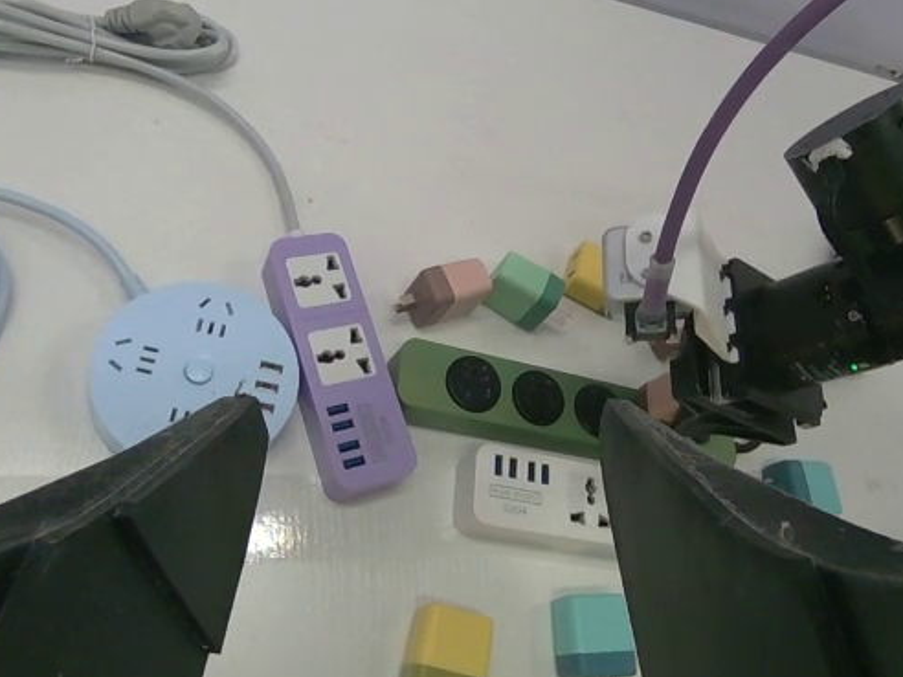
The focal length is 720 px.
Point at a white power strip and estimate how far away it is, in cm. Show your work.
Position in the image: (516, 496)
Opposite edges: (531, 543), (544, 454)
Size in pixels = √((544 - 531)² + (543 - 454)²) = 90 px
Physical size ≈ 5.3 cm
Depth = focal length × physical size / size in pixels = 720 × 5.3 / 90 = 42.4 cm
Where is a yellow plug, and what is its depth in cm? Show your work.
Position in the image: (582, 272)
Opposite edges: (585, 241), (585, 305)
Size in pixels = 305 - 241 = 64 px
Physical size ≈ 4.7 cm
Depth = focal length × physical size / size in pixels = 720 × 4.7 / 64 = 52.9 cm
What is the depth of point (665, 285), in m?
0.316
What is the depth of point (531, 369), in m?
0.464
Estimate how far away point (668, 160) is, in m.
0.645
